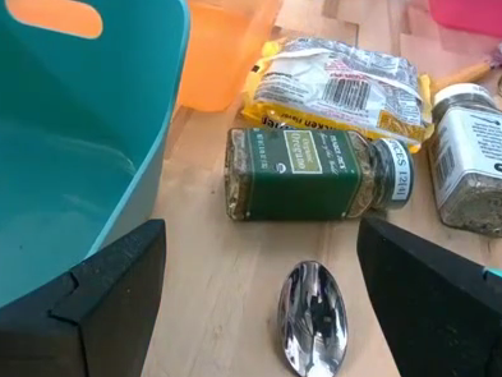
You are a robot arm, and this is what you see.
Prompt: How do I reposition the tool tip sideways and up or down so it's aimed at the spoon located at (312, 315) (millimeters)?
Response: Right: 31 mm, down: 83 mm.

Prompt: What's the approach distance from the fingertips to the spoon located at (312, 315) (millimeters)?
Response: Approx. 67 mm.

